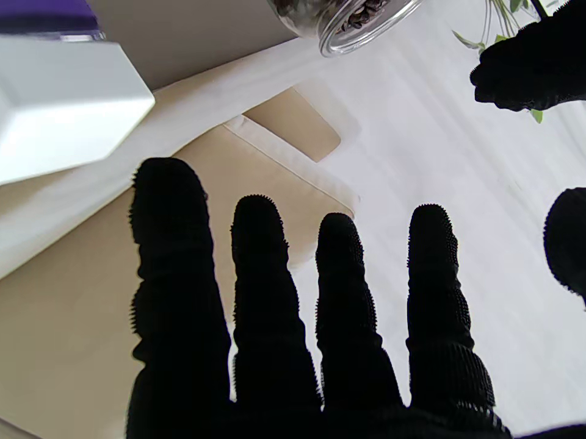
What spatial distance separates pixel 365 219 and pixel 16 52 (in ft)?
1.351

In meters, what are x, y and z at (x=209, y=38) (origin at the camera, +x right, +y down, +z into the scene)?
(-0.097, -0.214, 0.406)

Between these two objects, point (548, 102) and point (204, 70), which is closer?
point (548, 102)

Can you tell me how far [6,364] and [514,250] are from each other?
70.5cm

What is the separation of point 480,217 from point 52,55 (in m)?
0.589

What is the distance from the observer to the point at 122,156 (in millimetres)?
408

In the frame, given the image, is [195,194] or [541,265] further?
[541,265]

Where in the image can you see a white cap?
(29, 103)

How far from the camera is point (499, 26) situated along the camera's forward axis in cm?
70.9

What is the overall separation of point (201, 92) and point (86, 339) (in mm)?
317

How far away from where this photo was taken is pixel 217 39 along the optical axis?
41.8 centimetres

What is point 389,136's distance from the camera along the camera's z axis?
53.4 cm

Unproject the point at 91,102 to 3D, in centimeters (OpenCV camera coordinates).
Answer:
(-7.8, -4.6, 14.1)

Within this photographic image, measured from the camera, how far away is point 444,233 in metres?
0.109

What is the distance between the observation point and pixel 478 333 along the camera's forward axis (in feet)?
1.591

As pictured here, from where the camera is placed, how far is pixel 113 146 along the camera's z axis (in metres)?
0.175

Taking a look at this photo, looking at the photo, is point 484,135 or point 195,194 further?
point 484,135

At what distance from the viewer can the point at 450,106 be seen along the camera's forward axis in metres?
0.593
